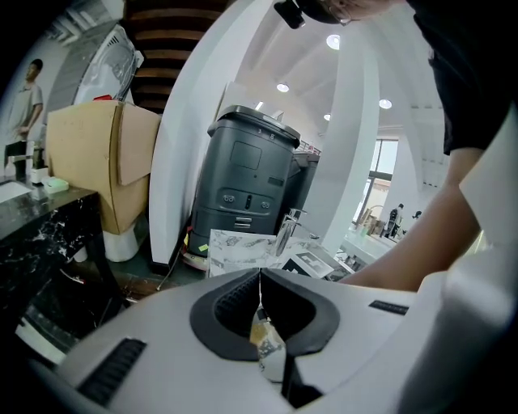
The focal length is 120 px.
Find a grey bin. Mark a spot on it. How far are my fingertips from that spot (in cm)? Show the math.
Where the fingertips would meet: pixel (267, 264), depth ≈ 11.0 cm
Grey bin: pixel (247, 174), depth ≈ 65.1 cm
Forward = object depth − fingertip depth = 65.1 − 11.0 = 54.1 cm
Right of the fingertips ≈ -7.0 cm
Down from the fingertips ≈ -23.9 cm
Straight-line distance = √(forward² + right² + down²) = √(54.1² + (-7.0)² + (-23.9)²) = 59.6 cm
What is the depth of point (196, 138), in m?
0.76
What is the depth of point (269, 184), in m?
0.73
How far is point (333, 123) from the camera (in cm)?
58.6
